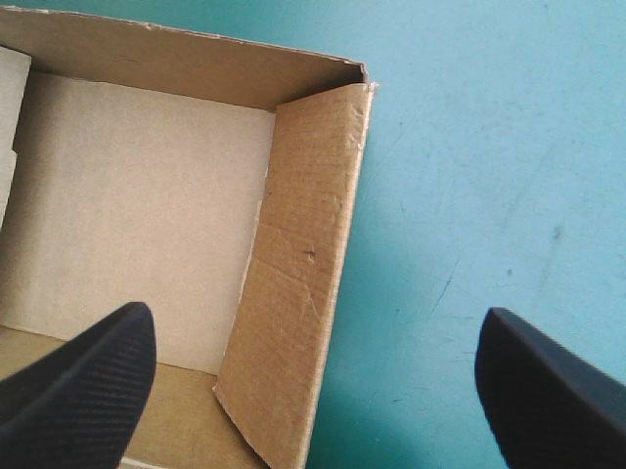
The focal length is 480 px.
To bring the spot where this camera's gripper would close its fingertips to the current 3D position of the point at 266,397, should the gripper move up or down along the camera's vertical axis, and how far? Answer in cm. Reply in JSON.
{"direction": "down", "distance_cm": 5.5}

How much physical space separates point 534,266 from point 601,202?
0.182 ft

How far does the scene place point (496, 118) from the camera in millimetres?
306

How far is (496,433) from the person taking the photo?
0.11 meters

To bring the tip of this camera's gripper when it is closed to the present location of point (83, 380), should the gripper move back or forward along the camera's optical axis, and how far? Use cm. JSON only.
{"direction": "back", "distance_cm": 3.5}

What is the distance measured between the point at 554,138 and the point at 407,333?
15.2 centimetres

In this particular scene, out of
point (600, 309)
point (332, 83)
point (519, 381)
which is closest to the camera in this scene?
point (519, 381)

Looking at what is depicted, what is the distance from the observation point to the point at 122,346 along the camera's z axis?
0.10m

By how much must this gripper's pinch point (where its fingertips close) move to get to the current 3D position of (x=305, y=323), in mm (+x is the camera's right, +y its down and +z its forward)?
(-4, 17, 90)

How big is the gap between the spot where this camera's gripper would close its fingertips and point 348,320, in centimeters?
19.2

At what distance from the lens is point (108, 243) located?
32.5 cm

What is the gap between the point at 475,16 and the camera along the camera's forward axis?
0.31 m

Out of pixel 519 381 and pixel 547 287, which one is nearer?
pixel 519 381

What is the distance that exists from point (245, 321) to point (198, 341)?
58 mm

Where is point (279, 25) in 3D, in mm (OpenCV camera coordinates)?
(-22, -123, 322)

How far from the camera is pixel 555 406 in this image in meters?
0.09

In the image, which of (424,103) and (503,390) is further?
(424,103)

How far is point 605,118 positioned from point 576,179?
4.1cm

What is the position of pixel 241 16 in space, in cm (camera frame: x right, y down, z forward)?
(-4.7, -13.1, 32.5)

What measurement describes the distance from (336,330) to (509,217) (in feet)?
0.42

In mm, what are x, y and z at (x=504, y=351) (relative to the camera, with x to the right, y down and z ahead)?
(42, 31, 107)

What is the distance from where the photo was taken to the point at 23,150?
13.10 inches

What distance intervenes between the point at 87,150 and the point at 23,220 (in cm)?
6.4

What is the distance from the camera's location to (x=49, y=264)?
0.33 meters

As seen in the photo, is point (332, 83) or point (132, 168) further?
point (132, 168)

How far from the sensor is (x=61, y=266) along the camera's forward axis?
32.7cm

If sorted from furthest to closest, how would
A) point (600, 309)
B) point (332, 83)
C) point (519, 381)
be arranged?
point (600, 309)
point (332, 83)
point (519, 381)
